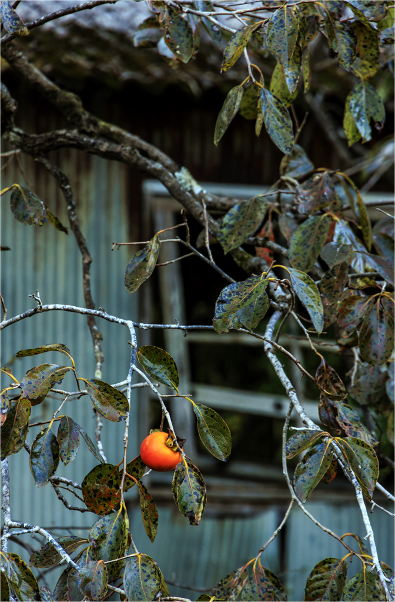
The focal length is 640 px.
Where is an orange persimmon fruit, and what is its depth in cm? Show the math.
Location: (158, 452)
Opposite edges: (145, 437), (173, 470)
Span in pixels = √((173 - 145)² + (470 - 437)²) = 43 px
Actual span ≈ 5.1 cm
Depth = focal length · actual span / span in pixels = 640 · 5.1 / 43 = 75.9 cm
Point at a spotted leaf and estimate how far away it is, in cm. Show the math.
Location: (276, 121)
Opposite edges: (263, 88), (289, 153)
Span in pixels = √((289 - 263)² + (153 - 88)²) = 70 px
Actual span ≈ 10.2 cm
Depth = focal length · actual span / span in pixels = 640 · 10.2 / 70 = 93.3 cm
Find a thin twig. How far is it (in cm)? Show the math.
Location: (206, 232)
Opposite edges: (203, 200), (211, 262)
Span in pixels = √((211 - 203)² + (262 - 200)²) = 63 px
Actual span ≈ 9.9 cm
Depth = focal length · actual span / span in pixels = 640 · 9.9 / 63 = 100.6 cm
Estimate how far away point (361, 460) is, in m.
0.789
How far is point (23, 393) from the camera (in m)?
0.766
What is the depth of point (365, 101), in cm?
110.1
